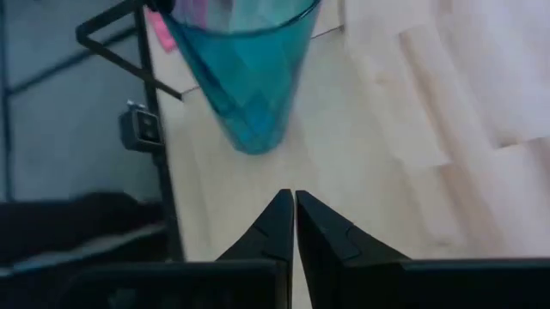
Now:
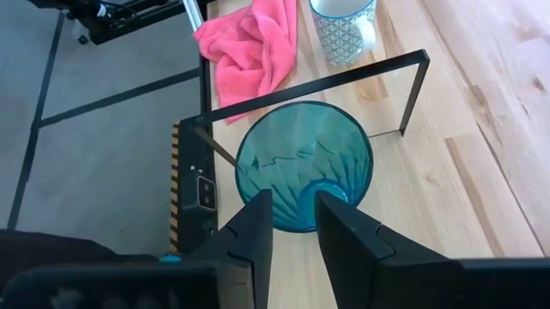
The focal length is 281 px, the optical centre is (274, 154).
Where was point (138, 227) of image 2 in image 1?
[130, 184]
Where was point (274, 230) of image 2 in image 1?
[224, 157]
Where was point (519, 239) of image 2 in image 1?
[471, 133]
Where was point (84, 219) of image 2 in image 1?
[76, 182]
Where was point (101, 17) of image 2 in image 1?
out of view
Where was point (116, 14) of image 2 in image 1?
out of view
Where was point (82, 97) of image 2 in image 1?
[46, 58]
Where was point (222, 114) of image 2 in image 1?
[107, 18]
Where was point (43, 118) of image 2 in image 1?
[10, 86]
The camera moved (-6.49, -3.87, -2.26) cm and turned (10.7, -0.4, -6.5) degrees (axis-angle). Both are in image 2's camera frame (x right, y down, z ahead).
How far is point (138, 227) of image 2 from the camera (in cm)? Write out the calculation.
In image 1: (130, 184)
Lens distortion: small
Corrected for the turn = (130, 184) rotated by (-10.7, 0.4, 6.5) degrees = (122, 221)
Parallax in x = 122 - 138 = -16 px
Pixels from centre = 122 - 274 = -152 px
Depth = (focal length · move right - pixels from centre · move ahead) / parallax = (281 · (-6.49) - (-152) · (-2.26)) / (-16) = (-1823.69 - 343.52) / (-16) = -2167.21 / (-16) = 135.5 cm
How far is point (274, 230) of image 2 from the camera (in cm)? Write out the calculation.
In image 1: (224, 157)
Lens distortion: small
Corrected for the turn = (224, 157) rotated by (-10.7, 0.4, 6.5) degrees = (222, 204)
Parallax in x = 222 - 274 = -52 px
Pixels from centre = 222 - 274 = -52 px
Depth = (focal length · move right - pixels from centre · move ahead) / parallax = (281 · (-6.49) - (-52) · (-2.26)) / (-52) = (-1823.69 - 117.52) / (-52) = -1941.21 / (-52) = 37.3 cm
